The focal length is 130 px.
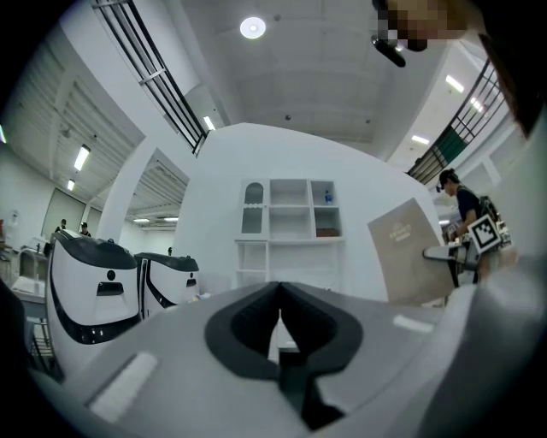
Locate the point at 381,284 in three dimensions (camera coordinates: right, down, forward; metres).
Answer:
(1.242, 0.781, 1.170)

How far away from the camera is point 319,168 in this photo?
71.12 inches

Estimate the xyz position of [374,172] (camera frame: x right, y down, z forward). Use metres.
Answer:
(1.585, -0.737, 1.716)

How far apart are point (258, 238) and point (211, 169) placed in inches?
64.97

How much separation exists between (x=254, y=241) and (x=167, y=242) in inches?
206.29

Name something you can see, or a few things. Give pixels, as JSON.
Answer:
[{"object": "book", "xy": [409, 251]}]

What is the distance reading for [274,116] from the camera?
179.19 inches

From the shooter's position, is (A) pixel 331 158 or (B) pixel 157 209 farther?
(B) pixel 157 209

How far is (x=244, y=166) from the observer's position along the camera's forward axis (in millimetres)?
1956

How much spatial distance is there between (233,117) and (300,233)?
4.660 meters

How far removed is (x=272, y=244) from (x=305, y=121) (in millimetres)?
5759

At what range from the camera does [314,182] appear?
1.403m

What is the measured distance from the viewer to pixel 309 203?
1272 millimetres

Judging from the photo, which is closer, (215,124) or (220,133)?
(220,133)

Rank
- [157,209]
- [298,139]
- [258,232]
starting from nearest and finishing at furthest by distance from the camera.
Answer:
[258,232] < [298,139] < [157,209]

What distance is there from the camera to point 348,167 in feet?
5.838

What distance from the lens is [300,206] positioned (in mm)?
1262

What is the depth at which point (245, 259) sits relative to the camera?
1.391 meters
